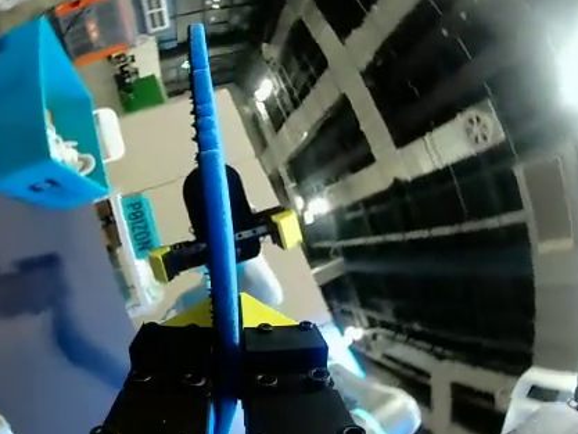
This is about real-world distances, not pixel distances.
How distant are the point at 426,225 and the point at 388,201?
1.031 metres

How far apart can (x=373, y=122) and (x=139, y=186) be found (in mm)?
4571

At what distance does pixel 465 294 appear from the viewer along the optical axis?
4.805 metres

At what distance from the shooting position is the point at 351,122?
606.9 cm

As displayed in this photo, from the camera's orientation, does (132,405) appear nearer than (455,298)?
Yes

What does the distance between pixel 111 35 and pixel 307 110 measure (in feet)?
17.113

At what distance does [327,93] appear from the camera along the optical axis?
19.850 ft

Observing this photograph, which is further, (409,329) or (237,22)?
(237,22)

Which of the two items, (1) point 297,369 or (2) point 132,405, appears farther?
(1) point 297,369

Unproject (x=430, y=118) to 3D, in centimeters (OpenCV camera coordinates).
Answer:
(258.6, -162.0, 457.9)

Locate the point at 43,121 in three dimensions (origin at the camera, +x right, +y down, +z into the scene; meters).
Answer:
(-0.343, -0.130, 0.291)

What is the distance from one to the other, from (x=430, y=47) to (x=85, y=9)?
494.2 cm

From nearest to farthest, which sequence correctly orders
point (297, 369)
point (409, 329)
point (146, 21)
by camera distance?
point (297, 369) < point (146, 21) < point (409, 329)

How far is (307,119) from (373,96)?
211.1 centimetres

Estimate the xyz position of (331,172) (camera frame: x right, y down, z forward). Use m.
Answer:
(1.060, -1.050, 7.038)

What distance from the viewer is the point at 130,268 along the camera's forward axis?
153.1 centimetres

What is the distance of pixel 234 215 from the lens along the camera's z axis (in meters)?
0.309

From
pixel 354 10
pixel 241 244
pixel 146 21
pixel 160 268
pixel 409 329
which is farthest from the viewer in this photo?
pixel 409 329

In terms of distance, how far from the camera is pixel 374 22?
14.052 ft

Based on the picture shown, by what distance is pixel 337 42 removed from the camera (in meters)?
5.292

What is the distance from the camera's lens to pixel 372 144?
5.586 meters

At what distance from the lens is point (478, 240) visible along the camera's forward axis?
4408mm

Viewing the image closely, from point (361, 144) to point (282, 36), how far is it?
3598 millimetres
